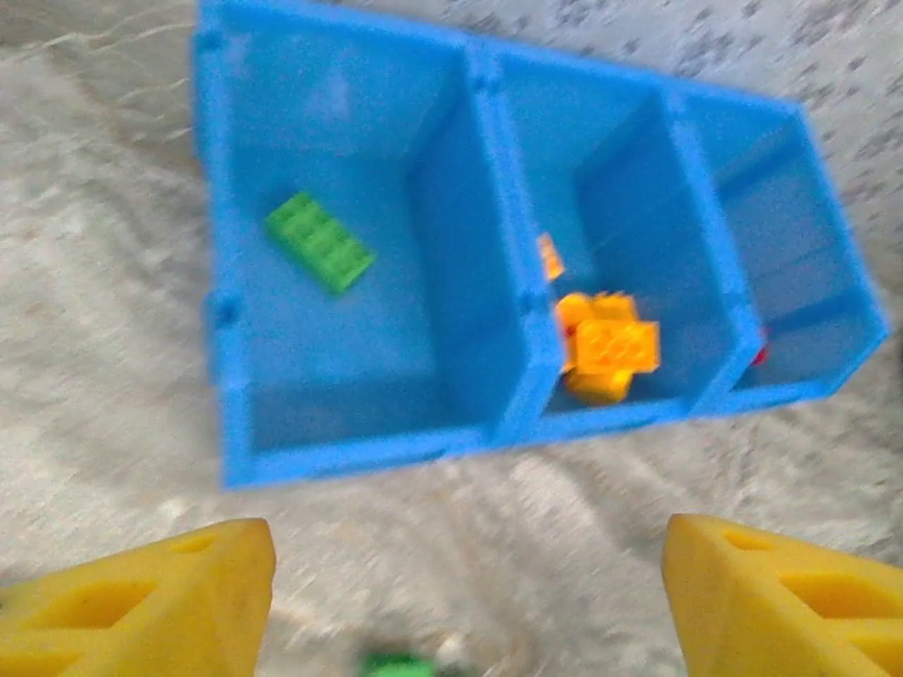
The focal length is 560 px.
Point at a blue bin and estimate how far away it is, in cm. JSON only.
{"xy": [367, 454], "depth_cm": 28.1}
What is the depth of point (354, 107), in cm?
34.9
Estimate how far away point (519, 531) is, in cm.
36.5
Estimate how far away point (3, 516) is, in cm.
26.2
